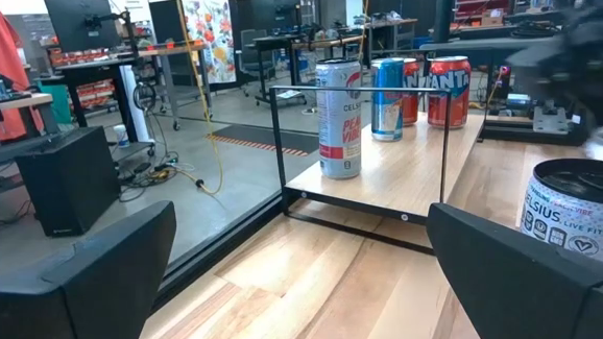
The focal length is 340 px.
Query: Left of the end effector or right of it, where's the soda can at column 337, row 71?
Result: Right
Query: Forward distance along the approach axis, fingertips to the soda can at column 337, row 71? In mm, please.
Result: Approx. 327 mm
